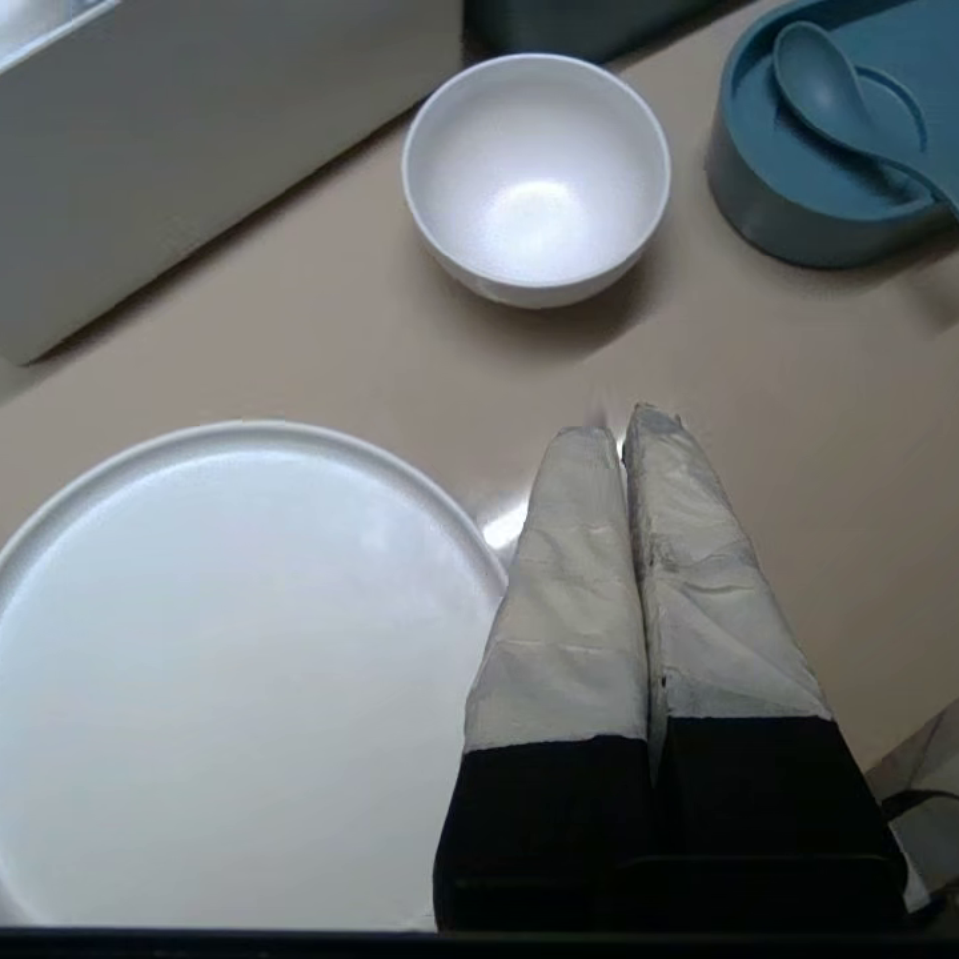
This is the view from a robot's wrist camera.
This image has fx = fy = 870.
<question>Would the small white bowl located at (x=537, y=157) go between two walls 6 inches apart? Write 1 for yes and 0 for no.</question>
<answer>1</answer>
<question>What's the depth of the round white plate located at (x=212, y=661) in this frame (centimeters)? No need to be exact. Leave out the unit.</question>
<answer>37</answer>
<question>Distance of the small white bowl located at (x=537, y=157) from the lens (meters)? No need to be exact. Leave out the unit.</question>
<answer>0.41</answer>
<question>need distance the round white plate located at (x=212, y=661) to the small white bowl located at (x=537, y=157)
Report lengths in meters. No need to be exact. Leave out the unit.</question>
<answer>0.27</answer>
